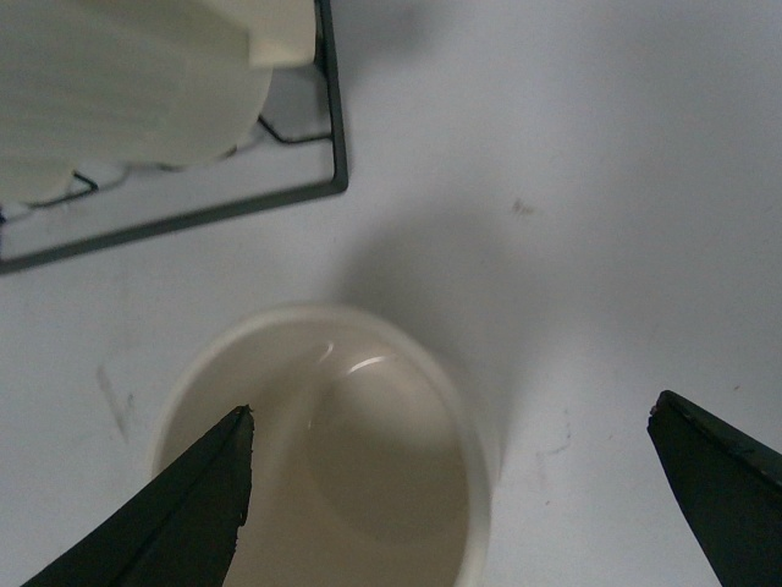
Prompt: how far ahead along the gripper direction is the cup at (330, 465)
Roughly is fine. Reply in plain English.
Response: For the fingertips to be even with the cup at (330, 465), the arm must advance 7 cm.

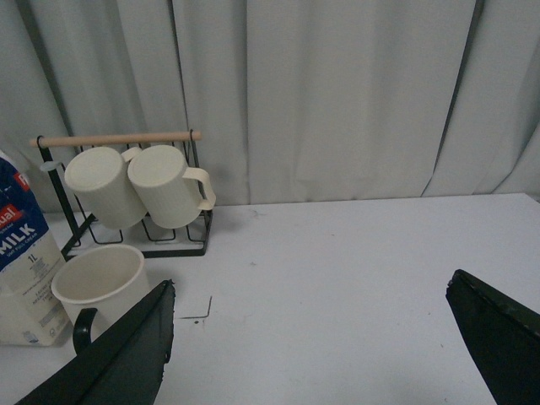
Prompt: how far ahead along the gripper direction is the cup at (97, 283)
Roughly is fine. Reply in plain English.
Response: For the fingertips to be even with the cup at (97, 283), the arm must advance 22 cm.

